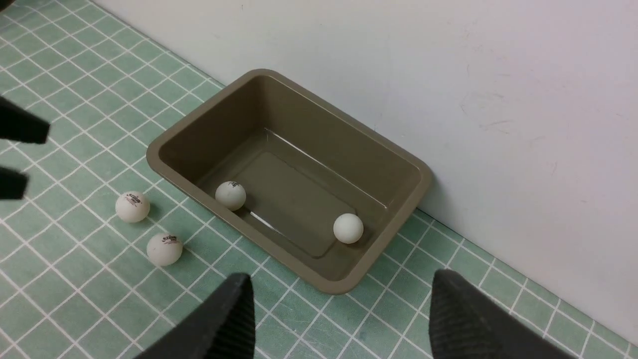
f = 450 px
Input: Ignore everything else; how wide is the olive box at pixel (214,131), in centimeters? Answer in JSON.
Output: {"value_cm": 30.5}
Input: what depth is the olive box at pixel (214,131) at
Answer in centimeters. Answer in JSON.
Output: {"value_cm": 62.3}
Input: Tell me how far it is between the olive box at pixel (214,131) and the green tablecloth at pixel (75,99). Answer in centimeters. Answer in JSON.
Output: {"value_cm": 24.5}
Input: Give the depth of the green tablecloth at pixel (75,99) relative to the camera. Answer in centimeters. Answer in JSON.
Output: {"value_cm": 69.3}
